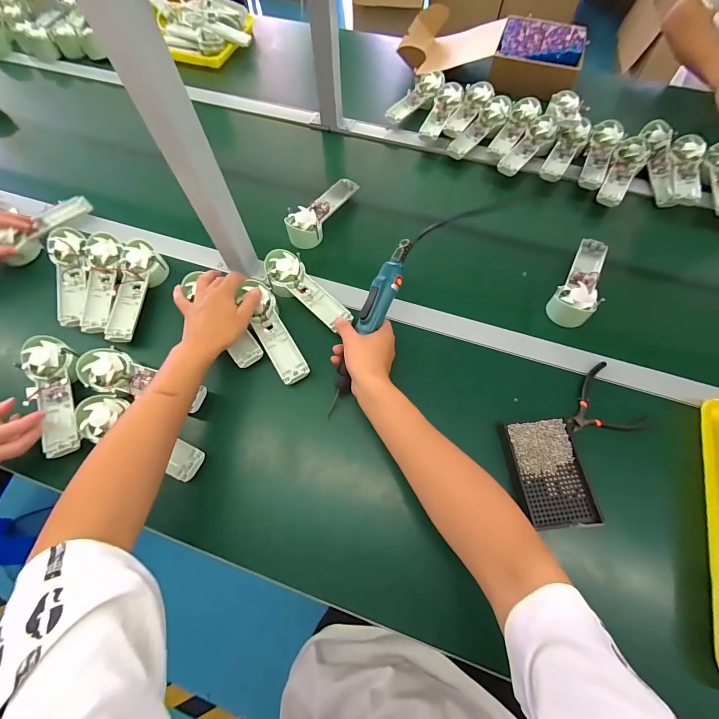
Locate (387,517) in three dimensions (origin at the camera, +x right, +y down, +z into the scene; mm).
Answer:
(36, 203, 429)

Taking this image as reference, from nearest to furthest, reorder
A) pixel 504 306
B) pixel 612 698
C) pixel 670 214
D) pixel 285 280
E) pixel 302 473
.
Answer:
pixel 612 698, pixel 302 473, pixel 285 280, pixel 504 306, pixel 670 214

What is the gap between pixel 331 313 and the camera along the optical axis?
20.84 inches

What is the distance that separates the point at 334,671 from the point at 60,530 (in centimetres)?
37.0

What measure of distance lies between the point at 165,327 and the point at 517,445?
59.3 cm

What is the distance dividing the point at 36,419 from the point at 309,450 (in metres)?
0.36

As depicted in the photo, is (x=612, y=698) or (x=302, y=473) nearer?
(x=612, y=698)

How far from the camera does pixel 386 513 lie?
43.1 centimetres

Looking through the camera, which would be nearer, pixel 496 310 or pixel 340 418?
pixel 340 418

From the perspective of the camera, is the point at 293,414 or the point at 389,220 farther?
the point at 389,220

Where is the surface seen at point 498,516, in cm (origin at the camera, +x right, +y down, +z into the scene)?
(13.8, 15.5, 32.9)

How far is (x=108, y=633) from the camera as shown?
0.780 ft

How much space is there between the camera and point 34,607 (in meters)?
0.24

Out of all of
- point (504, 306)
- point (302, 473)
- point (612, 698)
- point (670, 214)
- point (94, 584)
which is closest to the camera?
point (612, 698)

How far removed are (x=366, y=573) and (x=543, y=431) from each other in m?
0.30

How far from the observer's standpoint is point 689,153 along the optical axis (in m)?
0.65

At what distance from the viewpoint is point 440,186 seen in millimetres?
772

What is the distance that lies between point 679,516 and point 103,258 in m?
0.93

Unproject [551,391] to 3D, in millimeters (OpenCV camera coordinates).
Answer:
(286, 48, 495)

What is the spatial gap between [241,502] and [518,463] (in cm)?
37.8

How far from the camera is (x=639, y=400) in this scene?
50.0 cm

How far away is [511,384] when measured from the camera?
49.6 centimetres

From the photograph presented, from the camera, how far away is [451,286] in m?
0.65
